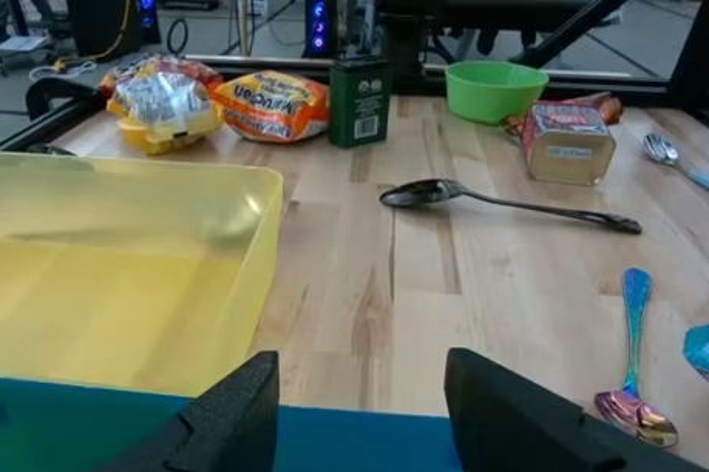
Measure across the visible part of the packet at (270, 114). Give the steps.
True size: about 7.7 cm
Edges: (270, 71), (270, 141)
Size in pixels = 141 - 71 = 70 px
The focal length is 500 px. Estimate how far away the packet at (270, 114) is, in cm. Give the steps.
Distance = focal length * true size / size in pixels = 500 * 7.7 / 70 = 55.0 cm
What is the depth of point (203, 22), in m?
5.457
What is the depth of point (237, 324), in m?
0.233
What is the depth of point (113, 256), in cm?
35.3
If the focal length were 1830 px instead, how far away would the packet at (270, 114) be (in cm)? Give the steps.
Distance = focal length * true size / size in pixels = 1830 * 7.7 / 70 = 201.3 cm
